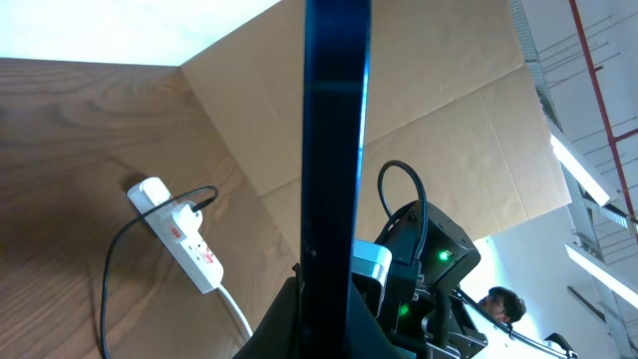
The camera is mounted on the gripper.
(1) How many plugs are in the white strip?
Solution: One plug
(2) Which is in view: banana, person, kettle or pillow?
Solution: Person
(3) Is the power strip at (183, 237) in excess of 20 centimetres from the lens?
Solution: Yes
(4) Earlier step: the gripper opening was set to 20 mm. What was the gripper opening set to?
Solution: The gripper opening was set to 20 mm.
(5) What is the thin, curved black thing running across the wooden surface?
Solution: Cable
